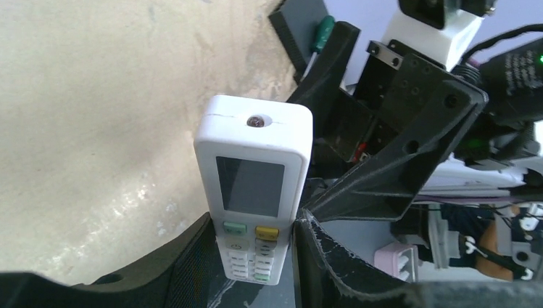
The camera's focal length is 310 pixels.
Which of these is closer to the viewer: the surface at (99,263) or the surface at (265,168)?
Answer:
The surface at (265,168)
Estimate the distance that separates the surface at (519,91) and the surface at (99,263). (in millimetres)
Answer:
347 mm
If I'm looking through this camera, how far away is the surface at (389,15)? (in millimetres)
Answer:
643 mm
